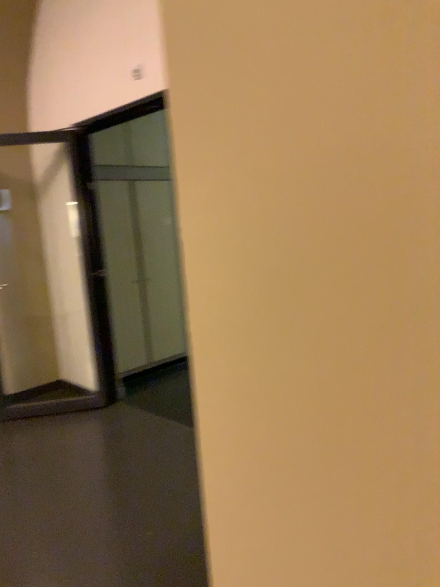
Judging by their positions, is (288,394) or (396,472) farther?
(288,394)

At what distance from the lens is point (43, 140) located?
12.1ft

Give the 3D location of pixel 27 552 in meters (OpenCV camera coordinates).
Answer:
(-0.87, 1.20, 2.23)

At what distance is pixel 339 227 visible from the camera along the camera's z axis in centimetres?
74

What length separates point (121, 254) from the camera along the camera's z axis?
441 cm

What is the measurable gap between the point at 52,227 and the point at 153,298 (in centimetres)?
107

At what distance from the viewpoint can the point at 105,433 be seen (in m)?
3.46

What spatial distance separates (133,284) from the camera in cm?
432

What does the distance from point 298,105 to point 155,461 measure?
265 cm

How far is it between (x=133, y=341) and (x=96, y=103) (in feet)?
6.36

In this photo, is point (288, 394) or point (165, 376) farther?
point (165, 376)

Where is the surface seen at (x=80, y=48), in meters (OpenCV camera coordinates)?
(-0.98, -1.69, 3.47)

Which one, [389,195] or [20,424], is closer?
[389,195]

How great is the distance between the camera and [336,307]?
765mm

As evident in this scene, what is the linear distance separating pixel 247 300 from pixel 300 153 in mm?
275

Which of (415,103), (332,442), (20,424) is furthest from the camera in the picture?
(20,424)

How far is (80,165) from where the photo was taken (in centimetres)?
410

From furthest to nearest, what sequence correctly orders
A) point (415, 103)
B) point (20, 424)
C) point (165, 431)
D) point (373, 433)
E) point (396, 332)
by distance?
point (20, 424) → point (165, 431) → point (373, 433) → point (396, 332) → point (415, 103)

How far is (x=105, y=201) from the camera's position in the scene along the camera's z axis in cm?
442

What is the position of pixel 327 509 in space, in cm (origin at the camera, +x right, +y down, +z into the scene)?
(18, 38, 83)

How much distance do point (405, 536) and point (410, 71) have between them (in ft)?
2.16

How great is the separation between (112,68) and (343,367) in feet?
9.74

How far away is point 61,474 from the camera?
9.62ft
